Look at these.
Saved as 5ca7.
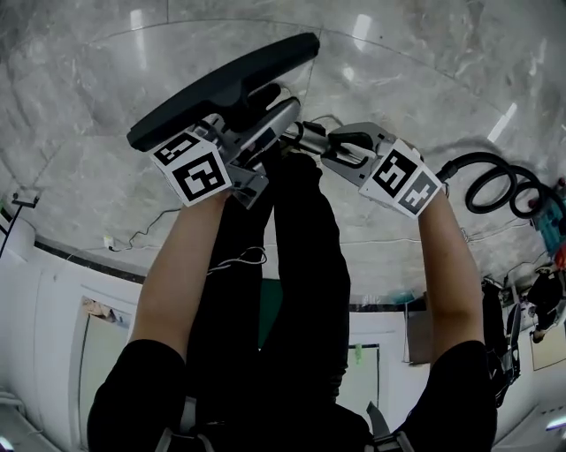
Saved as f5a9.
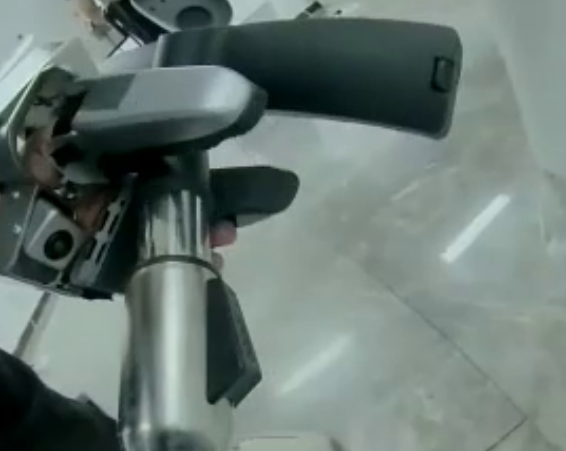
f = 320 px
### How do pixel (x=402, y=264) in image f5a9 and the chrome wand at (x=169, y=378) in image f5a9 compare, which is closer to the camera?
The chrome wand at (x=169, y=378) in image f5a9

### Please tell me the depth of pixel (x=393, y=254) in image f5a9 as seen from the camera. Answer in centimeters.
54.0 cm

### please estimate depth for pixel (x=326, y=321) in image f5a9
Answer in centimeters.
51.3 cm

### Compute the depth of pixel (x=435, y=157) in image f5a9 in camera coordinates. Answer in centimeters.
65.6 cm

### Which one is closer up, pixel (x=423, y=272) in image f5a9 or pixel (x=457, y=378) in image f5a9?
Pixel (x=457, y=378) in image f5a9

